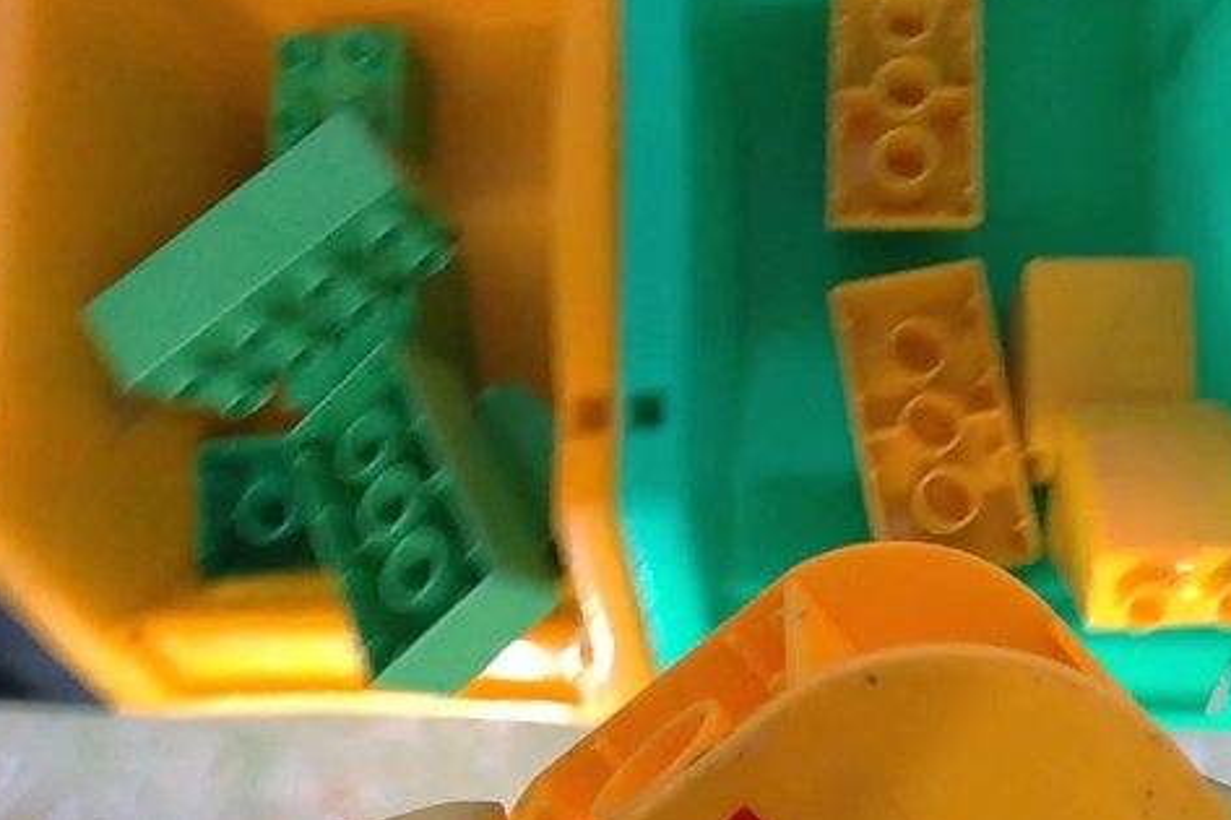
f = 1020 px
<question>Which way would a fan aimed from the yellow brick @ x=906, y=126 at the green brick @ x=324, y=243 push the air, right or left as seen by the camera?</question>
<answer>Left</answer>
<question>Reading this photo left to right like a line of text, which comes first, the yellow brick @ x=906, y=126 or the green brick @ x=324, y=243?</question>
<answer>The green brick</answer>
